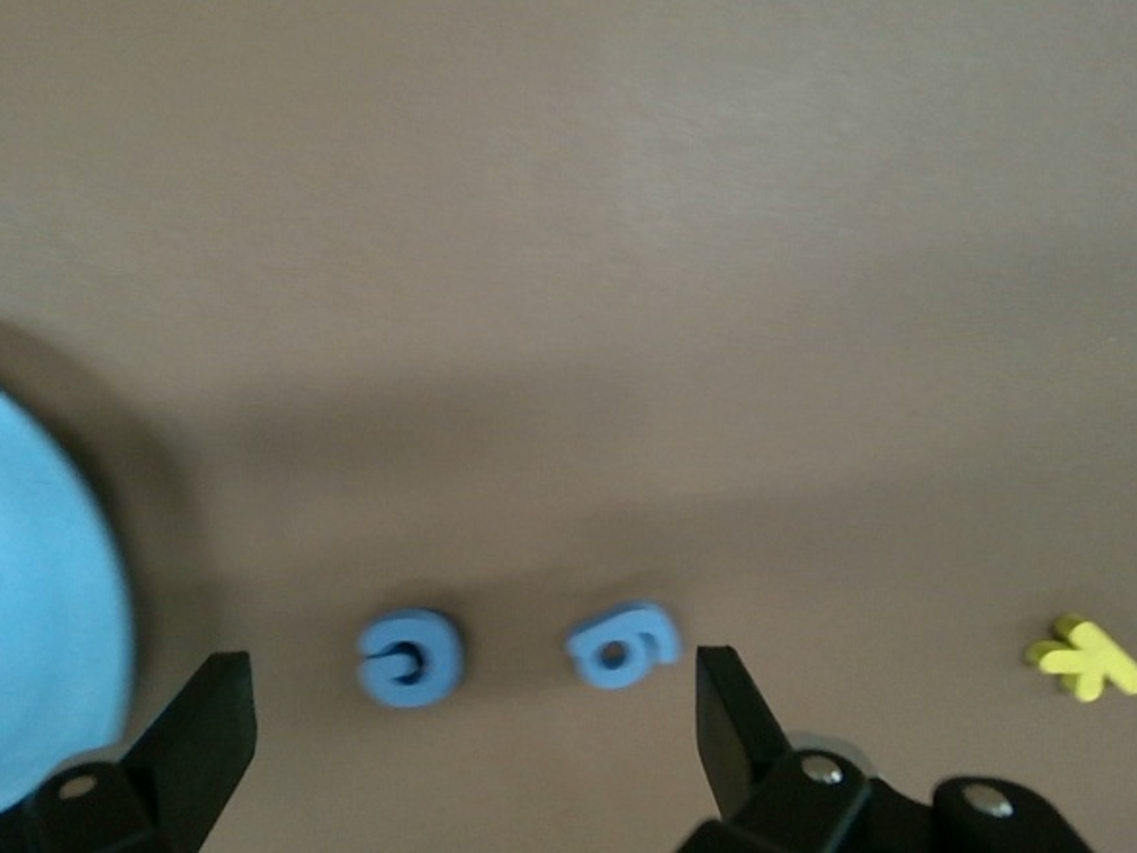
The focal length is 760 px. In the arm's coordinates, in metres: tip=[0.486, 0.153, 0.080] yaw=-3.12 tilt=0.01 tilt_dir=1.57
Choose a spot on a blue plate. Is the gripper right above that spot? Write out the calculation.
Blue plate: pixel (16, 639)
Going straight down, the gripper lands at: (488, 539)
Gap right in the picture ~ -0.154 m
Gap up in the picture ~ -0.028 m
Picture right, in the arm's axes = (cos(yaw), sin(yaw)) = (cos(-3.12), sin(-3.12)) = (-1.000, -0.022)
Picture up, in the arm's axes = (-sin(yaw), cos(yaw)) = (0.022, -1.000)
Move = gap right * picture right + gap up * picture up = -0.154 * (-1.000, -0.022) + (-0.028) * (0.022, -1.000) = (0.153, 0.031) m
Target = tip + move = (0.486, 0.153) + (0.153, 0.031) = (0.639, 0.184) m
Length of the move = sqrt(0.153**2 + 0.031**2) = 0.156 m
Lined up (within 0.02 m)? 0.156 >= 0.02, so no
